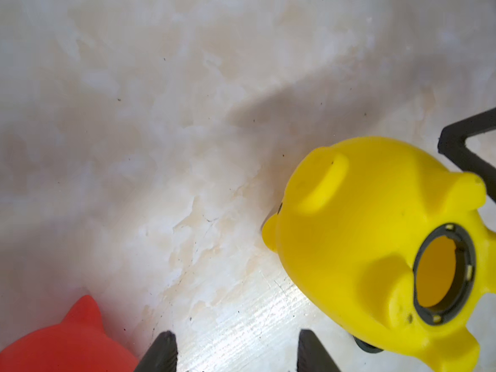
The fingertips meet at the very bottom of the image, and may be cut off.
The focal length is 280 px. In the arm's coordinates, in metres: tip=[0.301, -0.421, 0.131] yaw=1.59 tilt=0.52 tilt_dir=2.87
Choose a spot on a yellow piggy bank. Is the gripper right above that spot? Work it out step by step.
Yellow piggy bank: pixel (350, 226)
Where the gripper would land: (206, 267)
Offset right in the image ≈ 0.054 m
Offset up in the image ≈ 0.036 m
Image right, in the arm's axes = (cos(yaw), sin(yaw)) = (cos(1.59), sin(1.59)) = (-0.019, 1.000)
Image up, in the arm's axes = (-sin(yaw), cos(yaw)) = (-1.000, -0.019)
Move = offset right · image right + offset up · image up = 0.054 · (-0.019, 1.000) + 0.036 · (-1.000, -0.019) = (-0.037, 0.053) m
New position = tip + move = (0.301, -0.421) + (-0.037, 0.053) = (0.264, -0.368) m
Distance to move = √((-0.037)² + 0.053²) = 0.065 m
Lined up (within 0.02 m)? 0.065 ≥ 0.02, so no
